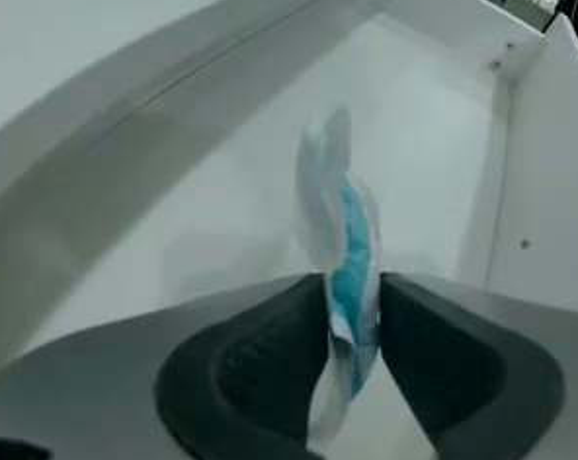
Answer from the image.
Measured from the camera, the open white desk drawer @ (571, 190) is 12.9 cm away.
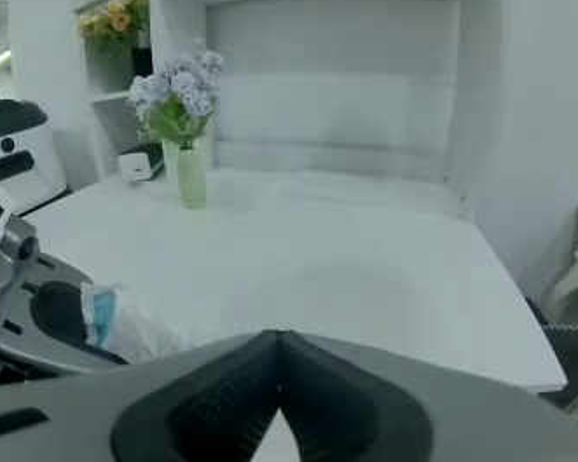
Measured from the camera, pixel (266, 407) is 9.5 cm away.
